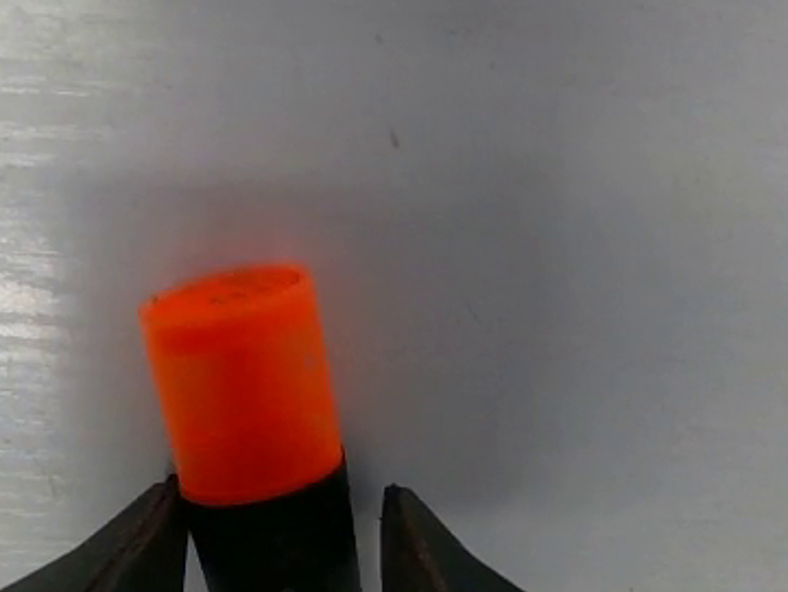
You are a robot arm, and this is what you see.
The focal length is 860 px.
Which way is the orange-tipped black marker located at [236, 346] from the fingertips, left or right, and how far (cm)?

0.6 centimetres left.

What's the distance to the orange-tipped black marker from the camera position (cm)?

12.1 centimetres.

